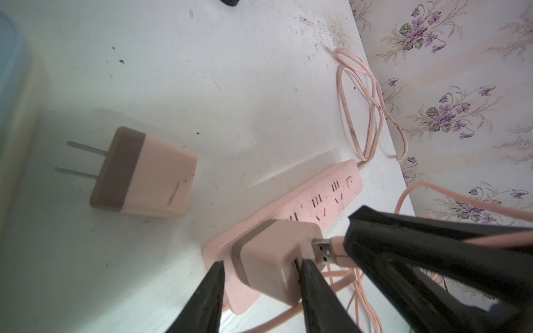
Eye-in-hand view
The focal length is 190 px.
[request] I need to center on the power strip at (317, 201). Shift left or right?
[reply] Right, judging by the image.
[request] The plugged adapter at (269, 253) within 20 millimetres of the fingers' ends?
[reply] Yes.
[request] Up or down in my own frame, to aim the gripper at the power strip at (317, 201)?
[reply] Move the gripper down.
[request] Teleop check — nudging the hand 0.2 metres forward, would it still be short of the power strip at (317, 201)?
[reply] No.
